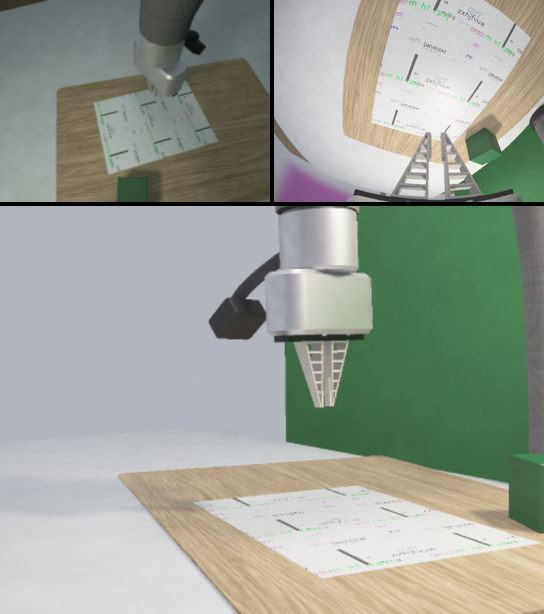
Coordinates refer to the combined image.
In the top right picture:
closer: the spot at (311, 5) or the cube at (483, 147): spot at (311, 5)
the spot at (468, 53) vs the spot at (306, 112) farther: spot at (306, 112)
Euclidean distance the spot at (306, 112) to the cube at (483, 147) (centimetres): 48.6
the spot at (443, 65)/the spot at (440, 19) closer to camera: spot at (440, 19)
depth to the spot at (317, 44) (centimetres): 18.4
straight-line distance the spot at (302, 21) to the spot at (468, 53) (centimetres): 30.6
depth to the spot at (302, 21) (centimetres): 15.4
